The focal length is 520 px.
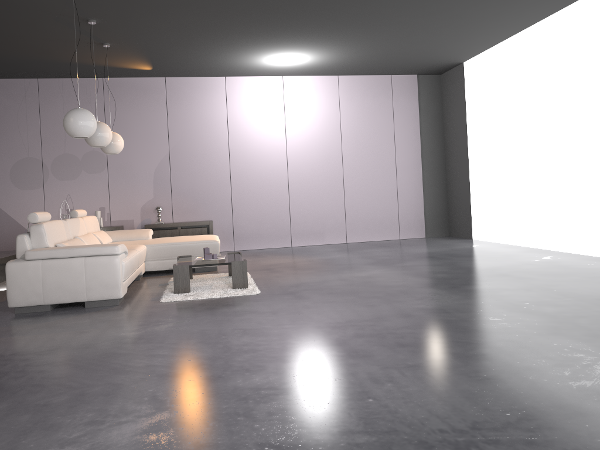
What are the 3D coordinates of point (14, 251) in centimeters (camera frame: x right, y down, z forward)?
(-416, 75, 757)

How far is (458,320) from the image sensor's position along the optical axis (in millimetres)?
3435

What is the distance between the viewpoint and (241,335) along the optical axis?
3.34 metres

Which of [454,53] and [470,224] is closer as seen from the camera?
[454,53]

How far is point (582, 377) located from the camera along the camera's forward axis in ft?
7.58

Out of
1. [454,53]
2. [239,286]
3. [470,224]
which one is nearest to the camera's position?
[239,286]

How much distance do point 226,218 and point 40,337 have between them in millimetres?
5406

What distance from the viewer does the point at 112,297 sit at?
4.54m

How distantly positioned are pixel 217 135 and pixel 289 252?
241 cm

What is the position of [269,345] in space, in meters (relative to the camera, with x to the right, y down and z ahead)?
(-0.18, 0.87, 3.08)

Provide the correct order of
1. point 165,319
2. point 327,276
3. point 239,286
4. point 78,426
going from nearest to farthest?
point 78,426, point 165,319, point 239,286, point 327,276

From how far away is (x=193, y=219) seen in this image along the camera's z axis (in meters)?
8.80

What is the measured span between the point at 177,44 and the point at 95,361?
16.5 feet

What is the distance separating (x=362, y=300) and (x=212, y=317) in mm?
1219

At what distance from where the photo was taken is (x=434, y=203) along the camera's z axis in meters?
9.60

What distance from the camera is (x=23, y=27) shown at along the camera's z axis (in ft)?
19.8

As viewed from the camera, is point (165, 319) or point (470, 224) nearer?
point (165, 319)

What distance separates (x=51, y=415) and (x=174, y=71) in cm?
694

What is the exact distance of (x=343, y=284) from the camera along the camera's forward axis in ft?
16.5

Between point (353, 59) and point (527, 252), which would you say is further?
point (353, 59)

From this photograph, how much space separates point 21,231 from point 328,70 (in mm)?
5662

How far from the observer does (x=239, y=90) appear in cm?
895

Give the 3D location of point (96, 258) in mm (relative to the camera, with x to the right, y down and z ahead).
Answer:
(-1768, 512, 4519)
